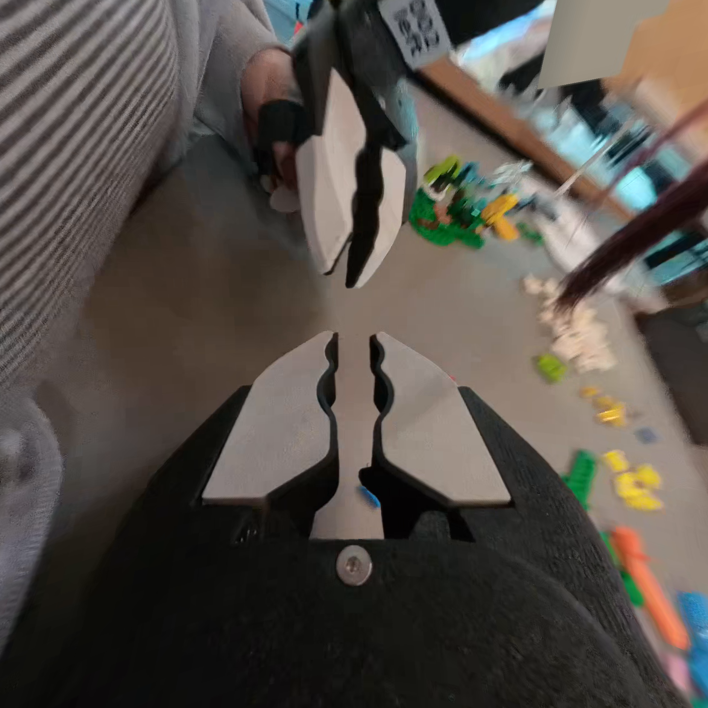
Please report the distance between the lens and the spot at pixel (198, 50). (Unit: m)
about 0.169 m
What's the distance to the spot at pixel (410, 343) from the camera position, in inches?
about 9.1 in
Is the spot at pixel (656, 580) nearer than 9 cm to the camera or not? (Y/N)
N
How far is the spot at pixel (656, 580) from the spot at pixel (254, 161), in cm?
about 44.3 cm
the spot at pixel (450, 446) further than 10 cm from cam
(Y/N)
N
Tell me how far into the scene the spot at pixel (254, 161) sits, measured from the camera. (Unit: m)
about 0.238 m
